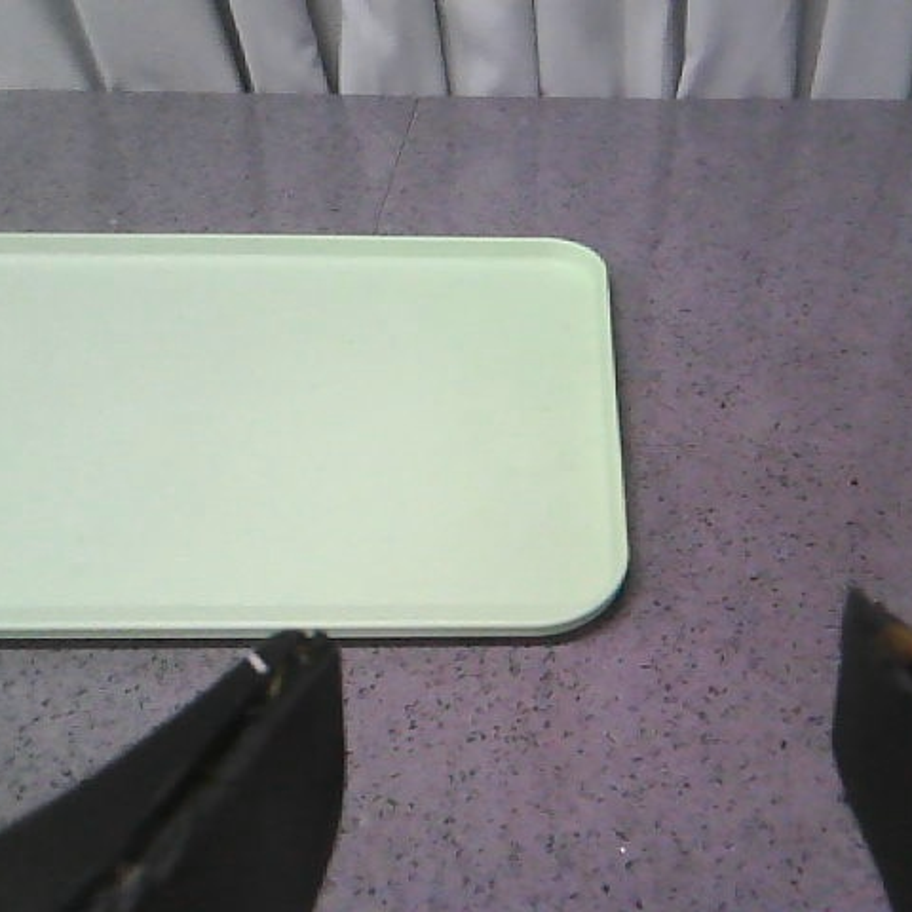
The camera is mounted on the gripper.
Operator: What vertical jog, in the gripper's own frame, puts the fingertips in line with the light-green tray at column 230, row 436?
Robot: The gripper should go 7 cm down.
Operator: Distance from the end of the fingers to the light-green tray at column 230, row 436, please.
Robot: 33 cm in a straight line.
